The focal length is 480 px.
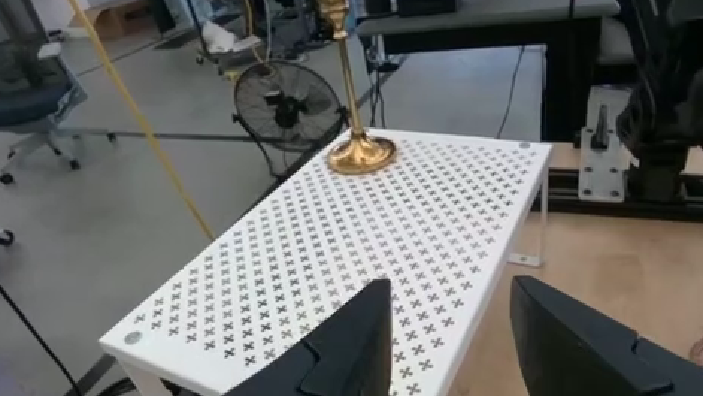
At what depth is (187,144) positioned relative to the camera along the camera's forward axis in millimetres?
3159

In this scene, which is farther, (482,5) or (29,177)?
(29,177)

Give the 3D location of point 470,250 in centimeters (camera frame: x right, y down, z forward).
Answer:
(8.1, 3.5, 31.9)

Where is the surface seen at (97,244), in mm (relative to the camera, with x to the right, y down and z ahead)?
(-1160, 215, 2344)

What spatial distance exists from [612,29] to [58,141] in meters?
3.419

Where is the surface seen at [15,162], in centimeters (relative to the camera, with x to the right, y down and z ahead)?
(-218.0, -23.1, 338.6)

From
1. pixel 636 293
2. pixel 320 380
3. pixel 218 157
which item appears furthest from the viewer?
pixel 218 157

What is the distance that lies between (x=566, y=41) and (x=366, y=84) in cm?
276.7

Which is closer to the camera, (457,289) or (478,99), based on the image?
(457,289)

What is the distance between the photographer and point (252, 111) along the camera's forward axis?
250.7 cm

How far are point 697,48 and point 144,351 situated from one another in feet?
1.568

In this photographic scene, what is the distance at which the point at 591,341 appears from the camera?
6.9 centimetres

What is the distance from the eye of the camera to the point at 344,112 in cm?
254.0

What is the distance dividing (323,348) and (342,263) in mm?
263

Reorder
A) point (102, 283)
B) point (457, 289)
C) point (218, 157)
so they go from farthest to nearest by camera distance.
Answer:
point (218, 157)
point (102, 283)
point (457, 289)

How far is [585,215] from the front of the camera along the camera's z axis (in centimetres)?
53.8

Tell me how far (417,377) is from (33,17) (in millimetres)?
3763

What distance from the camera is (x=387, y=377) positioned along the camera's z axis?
94mm

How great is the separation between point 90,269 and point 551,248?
7.092 ft

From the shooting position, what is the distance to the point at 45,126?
3.090 m

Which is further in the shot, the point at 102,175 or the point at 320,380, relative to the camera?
the point at 102,175

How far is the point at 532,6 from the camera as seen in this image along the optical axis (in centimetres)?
80.9

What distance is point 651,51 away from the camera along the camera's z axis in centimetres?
42.7
